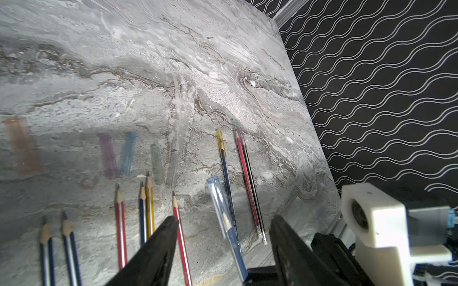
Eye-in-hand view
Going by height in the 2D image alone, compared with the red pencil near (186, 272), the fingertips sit higher.
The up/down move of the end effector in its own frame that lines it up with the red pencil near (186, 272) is 13.4cm down.
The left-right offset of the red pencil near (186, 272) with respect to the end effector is 4.6cm to the left.
